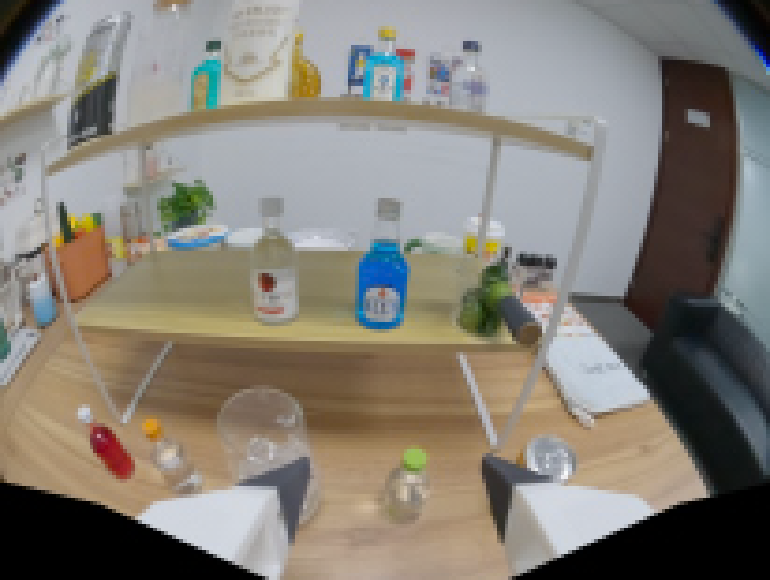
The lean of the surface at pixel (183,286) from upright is 89°.
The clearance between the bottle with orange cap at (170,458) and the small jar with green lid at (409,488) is 18.4 cm.
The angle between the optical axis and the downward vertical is 63°.
